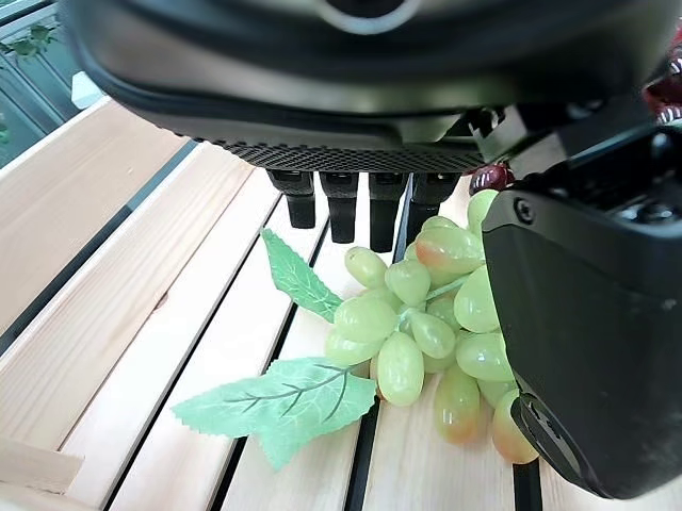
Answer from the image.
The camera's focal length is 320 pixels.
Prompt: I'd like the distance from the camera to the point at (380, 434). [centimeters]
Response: 15.5 cm or so.

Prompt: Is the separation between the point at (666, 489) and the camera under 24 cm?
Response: Yes

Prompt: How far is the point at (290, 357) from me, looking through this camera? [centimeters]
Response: I'd say 20.4 cm.

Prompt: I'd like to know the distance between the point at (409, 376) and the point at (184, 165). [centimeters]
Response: Roughly 29.8 cm.

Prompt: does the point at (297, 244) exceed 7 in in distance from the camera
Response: Yes

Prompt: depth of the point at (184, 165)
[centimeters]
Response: It's 31.8 cm away.

